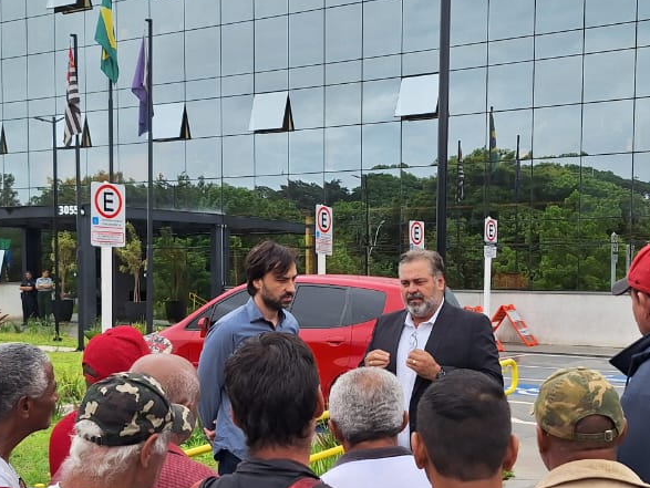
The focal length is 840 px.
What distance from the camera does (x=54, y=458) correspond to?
2.96 m

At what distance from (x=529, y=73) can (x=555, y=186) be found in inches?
139

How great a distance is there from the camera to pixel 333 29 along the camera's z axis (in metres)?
29.4

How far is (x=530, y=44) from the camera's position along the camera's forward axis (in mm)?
25989

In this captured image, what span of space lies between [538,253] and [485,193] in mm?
2674

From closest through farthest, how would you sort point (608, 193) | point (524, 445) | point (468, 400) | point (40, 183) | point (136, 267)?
1. point (468, 400)
2. point (524, 445)
3. point (608, 193)
4. point (136, 267)
5. point (40, 183)

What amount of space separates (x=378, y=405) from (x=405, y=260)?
2.43 m

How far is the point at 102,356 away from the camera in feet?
12.3

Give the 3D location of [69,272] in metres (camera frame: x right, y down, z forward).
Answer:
(-9.70, 1.15, 32.42)

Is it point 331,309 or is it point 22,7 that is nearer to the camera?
point 331,309

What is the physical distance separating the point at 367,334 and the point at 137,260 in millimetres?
21985

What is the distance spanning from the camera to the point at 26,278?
3166cm

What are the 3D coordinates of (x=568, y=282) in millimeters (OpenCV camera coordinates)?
(7311, 1181, 24991)

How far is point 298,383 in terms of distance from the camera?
2.21 meters

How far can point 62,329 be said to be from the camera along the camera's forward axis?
87.1 ft

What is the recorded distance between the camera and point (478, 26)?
26917 mm

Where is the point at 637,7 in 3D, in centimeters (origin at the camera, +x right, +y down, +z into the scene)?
(891, -670, 2439)

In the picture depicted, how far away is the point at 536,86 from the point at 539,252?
5.03m

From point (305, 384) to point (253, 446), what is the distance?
0.21 metres

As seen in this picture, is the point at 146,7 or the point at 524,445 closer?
the point at 524,445

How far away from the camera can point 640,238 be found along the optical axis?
23.9 m

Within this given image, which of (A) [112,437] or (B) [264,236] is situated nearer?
(A) [112,437]

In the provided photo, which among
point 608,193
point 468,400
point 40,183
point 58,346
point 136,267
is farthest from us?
point 40,183
